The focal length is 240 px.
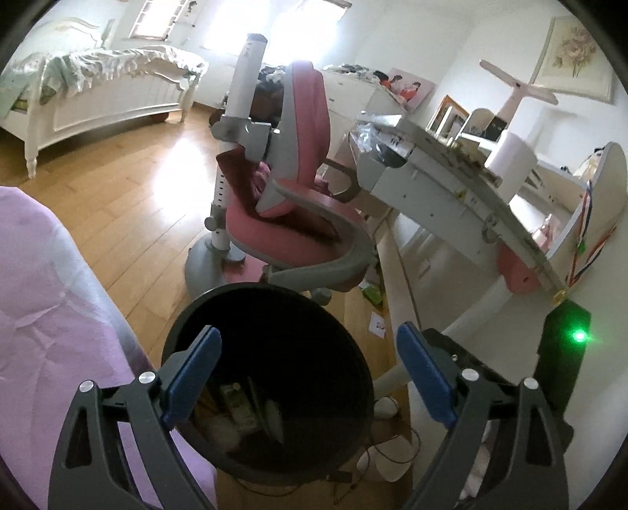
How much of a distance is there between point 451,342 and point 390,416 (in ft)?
2.617

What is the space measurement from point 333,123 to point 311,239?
1984mm

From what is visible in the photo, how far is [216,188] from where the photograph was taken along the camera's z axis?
69.3 cm

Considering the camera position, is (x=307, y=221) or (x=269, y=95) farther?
(x=269, y=95)

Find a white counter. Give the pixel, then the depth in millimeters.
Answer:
(450, 188), 301 millimeters

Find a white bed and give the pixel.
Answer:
(102, 97)

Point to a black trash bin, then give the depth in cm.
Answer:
(271, 297), 37.1 cm

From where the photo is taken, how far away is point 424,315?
2.691 feet

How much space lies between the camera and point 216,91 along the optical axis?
101.07 inches

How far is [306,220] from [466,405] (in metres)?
0.560

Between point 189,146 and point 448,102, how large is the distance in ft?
6.281

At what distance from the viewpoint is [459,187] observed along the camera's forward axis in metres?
0.296

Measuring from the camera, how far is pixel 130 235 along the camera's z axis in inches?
33.15

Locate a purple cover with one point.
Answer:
[42,313]

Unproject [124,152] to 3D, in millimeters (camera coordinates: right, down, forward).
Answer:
(-1303, -782, 1213)

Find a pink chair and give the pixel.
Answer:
[289, 220]

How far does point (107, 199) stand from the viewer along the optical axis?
0.885 m

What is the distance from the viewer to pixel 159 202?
3.521 ft

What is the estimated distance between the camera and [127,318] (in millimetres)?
615

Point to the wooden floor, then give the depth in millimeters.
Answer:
[128, 204], 947 millimeters

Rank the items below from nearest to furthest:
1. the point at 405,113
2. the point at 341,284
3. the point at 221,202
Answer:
the point at 341,284 < the point at 221,202 < the point at 405,113

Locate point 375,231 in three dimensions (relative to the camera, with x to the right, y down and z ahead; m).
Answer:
(0.422, -0.195, 1.461)

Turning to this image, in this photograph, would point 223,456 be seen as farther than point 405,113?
No
